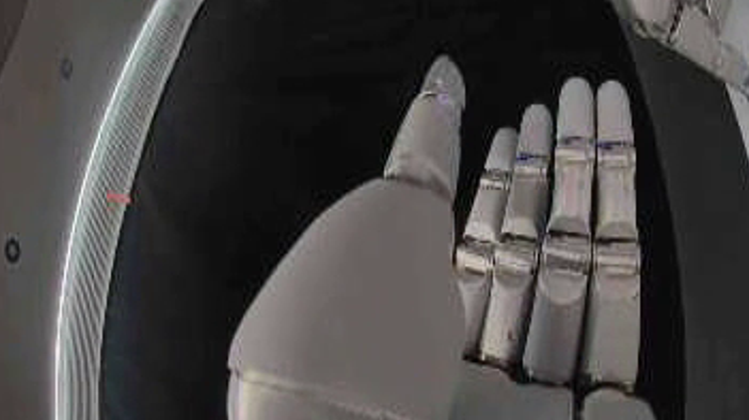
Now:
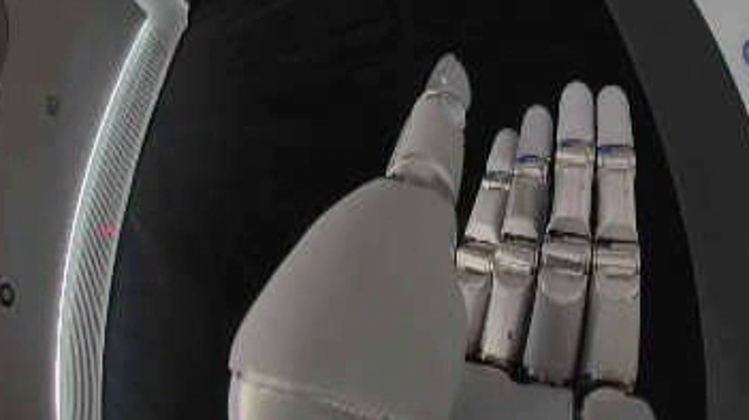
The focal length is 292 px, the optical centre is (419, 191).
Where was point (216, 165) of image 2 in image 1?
[226, 140]
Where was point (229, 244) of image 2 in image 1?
[236, 217]
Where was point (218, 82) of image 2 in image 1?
[231, 58]
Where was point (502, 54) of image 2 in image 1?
[513, 52]
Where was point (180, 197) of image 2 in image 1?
[189, 169]
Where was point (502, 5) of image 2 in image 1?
[515, 4]
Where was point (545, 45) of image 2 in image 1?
[555, 47]
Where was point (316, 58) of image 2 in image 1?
[330, 42]
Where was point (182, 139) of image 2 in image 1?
[193, 113]
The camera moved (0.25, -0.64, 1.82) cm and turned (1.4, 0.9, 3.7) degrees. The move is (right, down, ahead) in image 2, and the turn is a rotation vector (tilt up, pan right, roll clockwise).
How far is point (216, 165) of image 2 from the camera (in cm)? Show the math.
In image 1: (226, 140)
Lens distortion: too large to triangulate
Estimated depth ≈ 85.1 cm
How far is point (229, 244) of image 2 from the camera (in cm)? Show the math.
In image 1: (236, 217)
Lens distortion: too large to triangulate
Estimated depth ≈ 74.1 cm
